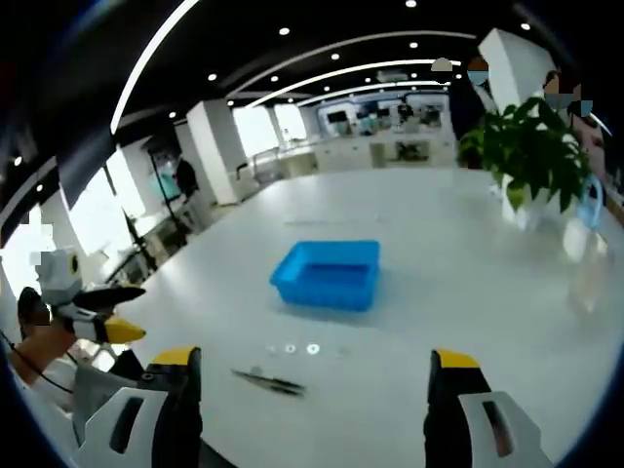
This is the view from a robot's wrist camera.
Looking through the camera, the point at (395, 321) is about 0.3m away.
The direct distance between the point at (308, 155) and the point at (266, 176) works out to 0.7m.
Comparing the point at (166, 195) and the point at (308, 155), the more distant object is the point at (308, 155).
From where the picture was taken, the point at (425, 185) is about 0.7m away.
